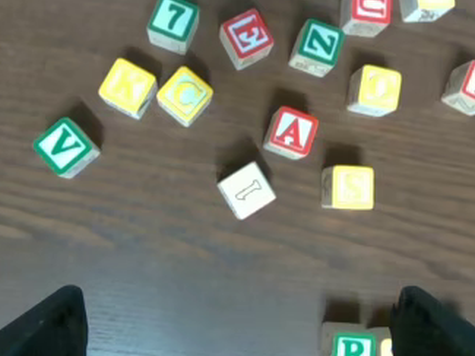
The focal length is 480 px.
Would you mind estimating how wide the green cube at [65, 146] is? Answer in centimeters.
3.2 cm.

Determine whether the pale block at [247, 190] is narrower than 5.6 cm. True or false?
True.

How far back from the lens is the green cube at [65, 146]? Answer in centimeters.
32.2 cm.

